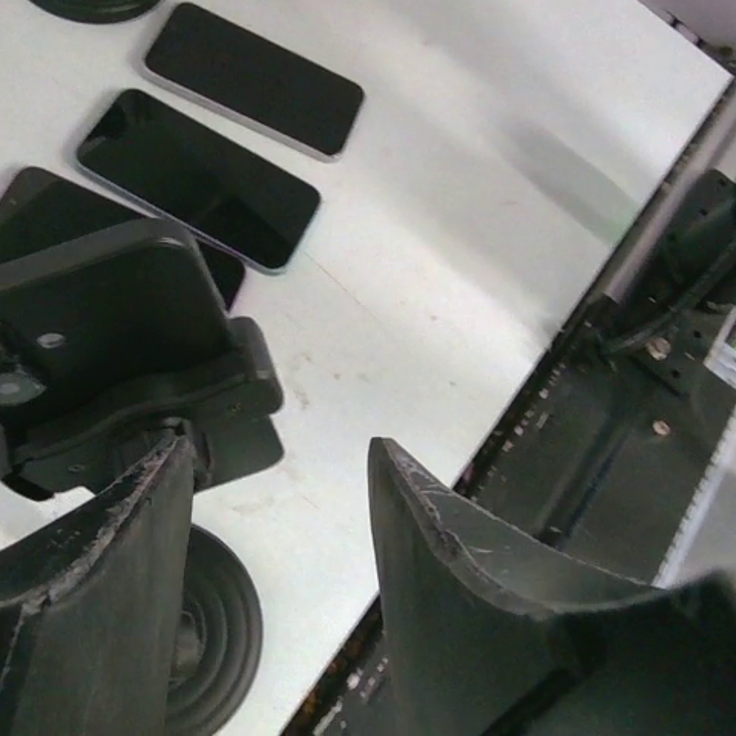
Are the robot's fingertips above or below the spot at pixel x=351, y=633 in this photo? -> above
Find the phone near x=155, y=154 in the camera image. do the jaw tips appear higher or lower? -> lower
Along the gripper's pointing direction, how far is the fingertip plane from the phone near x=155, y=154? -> ~28.3 centimetres
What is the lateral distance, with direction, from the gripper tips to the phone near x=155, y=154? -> 7.6 centimetres to the left
